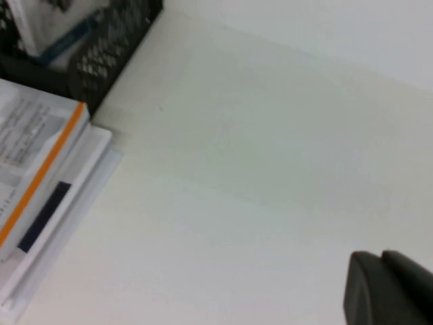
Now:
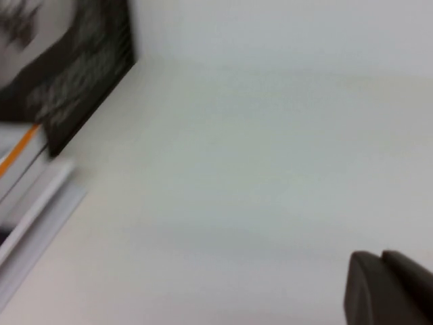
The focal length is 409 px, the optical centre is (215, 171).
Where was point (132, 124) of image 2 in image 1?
[158, 89]
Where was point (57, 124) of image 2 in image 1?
[97, 86]
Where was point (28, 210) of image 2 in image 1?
[78, 172]
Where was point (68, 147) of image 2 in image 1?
[105, 108]
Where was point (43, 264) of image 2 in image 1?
[90, 216]
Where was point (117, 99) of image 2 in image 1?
[146, 57]
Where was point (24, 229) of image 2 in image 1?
[77, 189]
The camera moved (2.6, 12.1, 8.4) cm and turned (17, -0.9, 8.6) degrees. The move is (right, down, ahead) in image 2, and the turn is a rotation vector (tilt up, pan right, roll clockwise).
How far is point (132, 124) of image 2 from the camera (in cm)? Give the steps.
In image 1: (158, 89)
Lens distortion: small
Corrected for the turn = (158, 89) rotated by (-17, 0.9, -8.6) degrees = (163, 220)
Shift in y = 220 − 124 = 96 px
Pixels from centre = 220 − 171 = 49 px
Depth = (focal length × move down − pixels from centre × move ahead) ÷ shift = (409 × 12.1 − 49 × 8.4) ÷ 96 = (4948.9 − 411.6) ÷ 96 = 4537.3 ÷ 96 = 47.3 cm
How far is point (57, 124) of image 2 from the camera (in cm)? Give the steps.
In image 1: (97, 86)
Lens distortion: small
Corrected for the turn = (97, 86) rotated by (-17, 0.9, -8.6) degrees = (103, 226)
Shift in y = 226 − 124 = 102 px
Pixels from centre = 226 − 171 = 55 px
Depth = (focal length × move down − pixels from centre × move ahead) ÷ shift = (409 × 12.1 − 55 × 8.4) ÷ 102 = (4948.9 − 462) ÷ 102 = 4486.9 ÷ 102 = 44.0 cm
